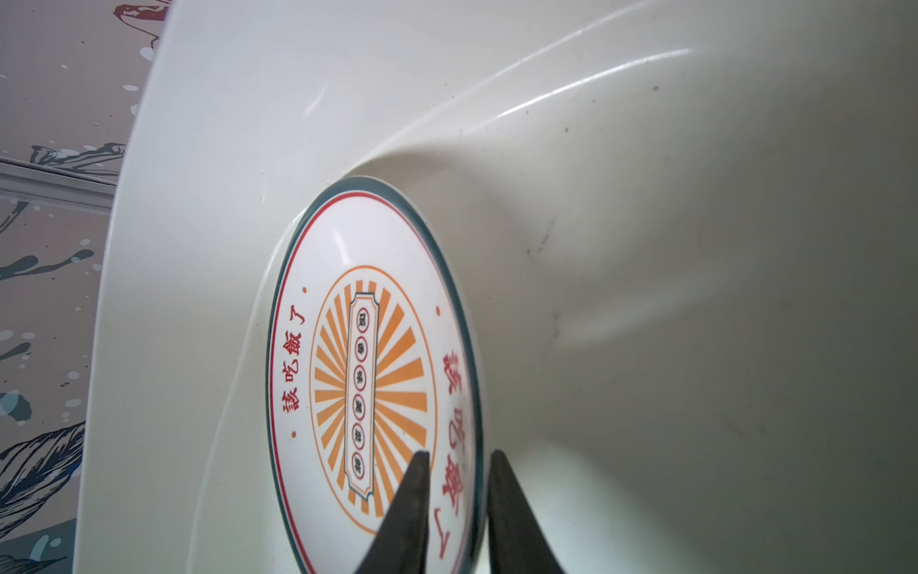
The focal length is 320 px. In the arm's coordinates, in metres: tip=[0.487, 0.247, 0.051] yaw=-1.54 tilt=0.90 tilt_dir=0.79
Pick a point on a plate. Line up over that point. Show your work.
Plate: pixel (371, 375)
Spot straight below the gripper: (474, 456)
Offset right in the image ≈ -0.060 m
Offset up in the image ≈ 0.018 m
Image right, in the arm's axes = (cos(yaw), sin(yaw)) = (cos(-1.54), sin(-1.54)) = (0.031, -1.000)
Image up, in the arm's axes = (-sin(yaw), cos(yaw)) = (1.000, 0.031)
Move = offset right × image right + offset up × image up = -0.060 × (0.031, -1.000) + 0.018 × (1.000, 0.031) = (0.016, 0.061) m
Target = tip + move = (0.487, 0.247) + (0.016, 0.061) = (0.503, 0.308) m
Distance to move = √(0.016² + 0.061²) = 0.063 m
Lined up to begin with (within 0.02 m)? 0.063 ≥ 0.02, so no
